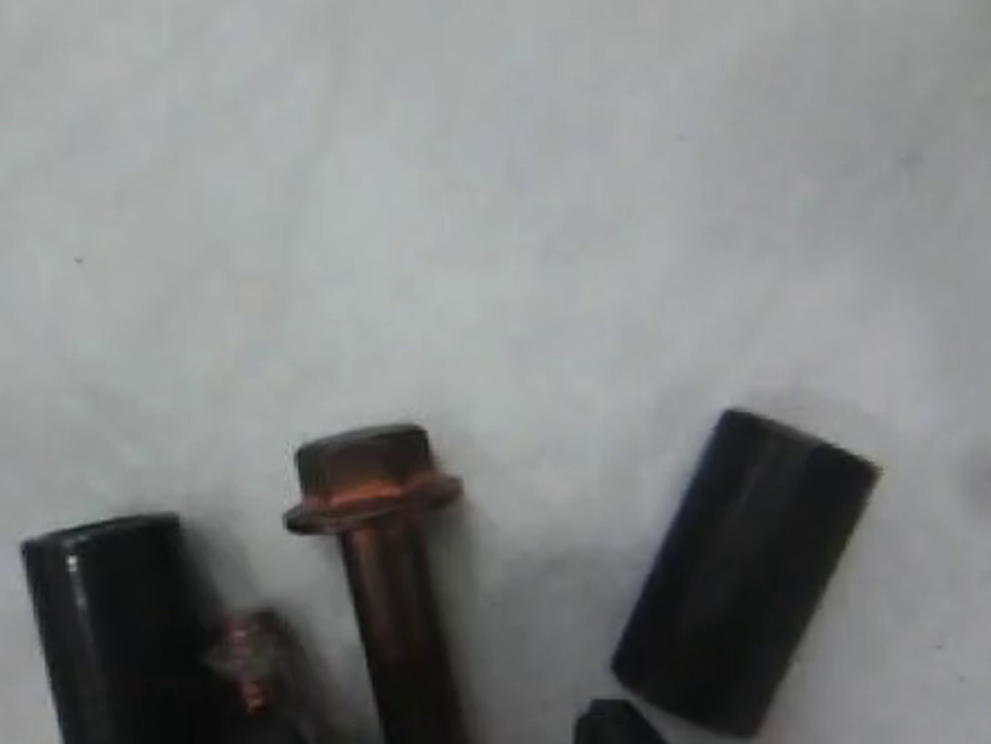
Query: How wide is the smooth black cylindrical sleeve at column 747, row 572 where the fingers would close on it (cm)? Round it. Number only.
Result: 2
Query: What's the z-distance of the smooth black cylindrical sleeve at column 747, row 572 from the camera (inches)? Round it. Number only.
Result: 5
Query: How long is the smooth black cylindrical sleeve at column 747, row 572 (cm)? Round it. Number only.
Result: 3
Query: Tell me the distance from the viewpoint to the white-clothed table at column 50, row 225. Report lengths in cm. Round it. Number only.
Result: 13
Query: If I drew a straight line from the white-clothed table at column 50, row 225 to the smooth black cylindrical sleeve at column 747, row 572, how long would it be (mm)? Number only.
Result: 90
